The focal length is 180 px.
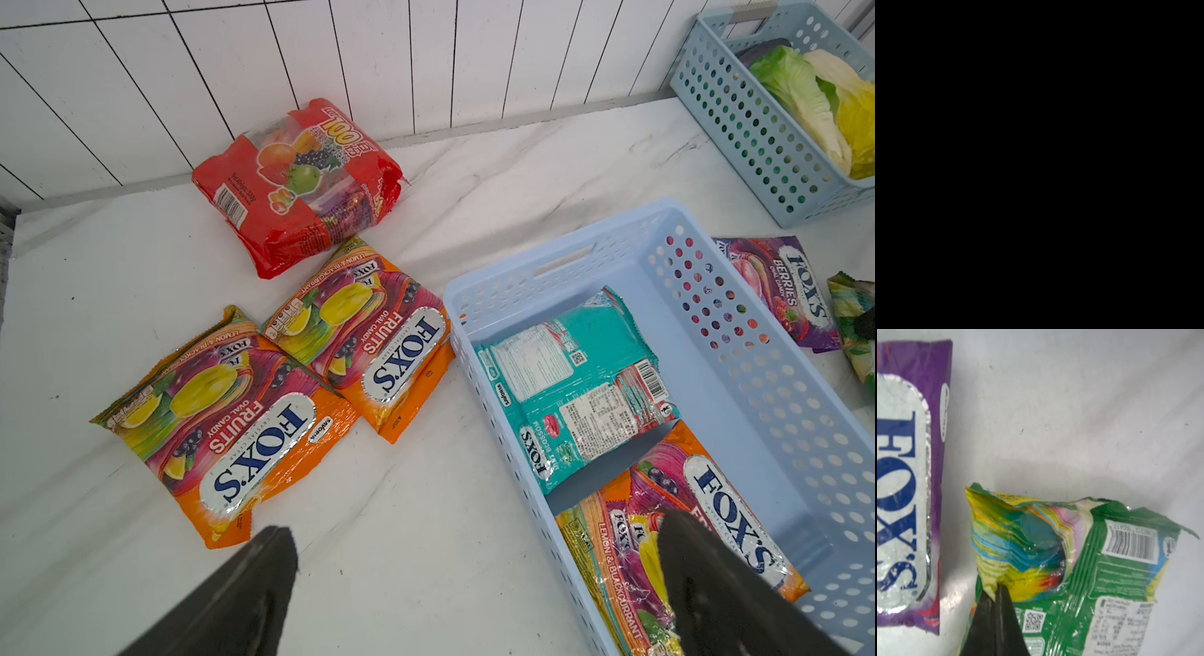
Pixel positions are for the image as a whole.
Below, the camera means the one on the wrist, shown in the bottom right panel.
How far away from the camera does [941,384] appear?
72 millimetres

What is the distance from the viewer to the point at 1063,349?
0.107 metres

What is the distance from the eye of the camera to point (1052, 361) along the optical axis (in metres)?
0.105

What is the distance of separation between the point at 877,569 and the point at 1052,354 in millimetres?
132

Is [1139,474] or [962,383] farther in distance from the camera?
[1139,474]

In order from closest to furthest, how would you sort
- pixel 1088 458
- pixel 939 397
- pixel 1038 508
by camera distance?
pixel 939 397
pixel 1038 508
pixel 1088 458

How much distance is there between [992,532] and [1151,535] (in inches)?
3.63

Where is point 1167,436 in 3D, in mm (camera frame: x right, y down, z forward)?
(77, -33, 140)

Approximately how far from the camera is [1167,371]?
0.435 feet

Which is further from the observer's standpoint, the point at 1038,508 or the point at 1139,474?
the point at 1139,474

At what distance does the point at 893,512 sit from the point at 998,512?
0.150 ft

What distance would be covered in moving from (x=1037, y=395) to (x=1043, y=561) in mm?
83

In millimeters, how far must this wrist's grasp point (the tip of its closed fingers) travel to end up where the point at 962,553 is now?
30

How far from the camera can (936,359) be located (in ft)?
0.230

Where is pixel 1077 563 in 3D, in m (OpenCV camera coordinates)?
(0.018, 0.035, 0.104)

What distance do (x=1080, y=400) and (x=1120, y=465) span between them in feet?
0.147

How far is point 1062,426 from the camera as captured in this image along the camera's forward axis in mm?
112

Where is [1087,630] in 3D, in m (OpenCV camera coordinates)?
(0.025, 0.074, 0.115)

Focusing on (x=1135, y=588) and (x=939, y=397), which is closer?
(x=939, y=397)

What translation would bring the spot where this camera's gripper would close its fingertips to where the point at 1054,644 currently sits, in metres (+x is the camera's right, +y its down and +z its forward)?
(0.030, 0.029, 0.015)

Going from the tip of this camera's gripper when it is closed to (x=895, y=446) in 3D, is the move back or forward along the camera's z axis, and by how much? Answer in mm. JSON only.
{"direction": "back", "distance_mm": 29}

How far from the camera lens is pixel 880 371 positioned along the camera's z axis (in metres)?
0.060

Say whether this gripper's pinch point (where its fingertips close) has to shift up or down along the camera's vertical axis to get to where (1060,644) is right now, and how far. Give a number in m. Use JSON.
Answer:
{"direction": "down", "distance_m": 0.030}

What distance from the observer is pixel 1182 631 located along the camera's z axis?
0.170 meters

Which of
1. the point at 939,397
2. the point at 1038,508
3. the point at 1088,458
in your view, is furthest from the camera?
the point at 1088,458

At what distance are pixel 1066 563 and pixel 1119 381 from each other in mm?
102

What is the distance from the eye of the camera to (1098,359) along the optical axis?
11.5cm
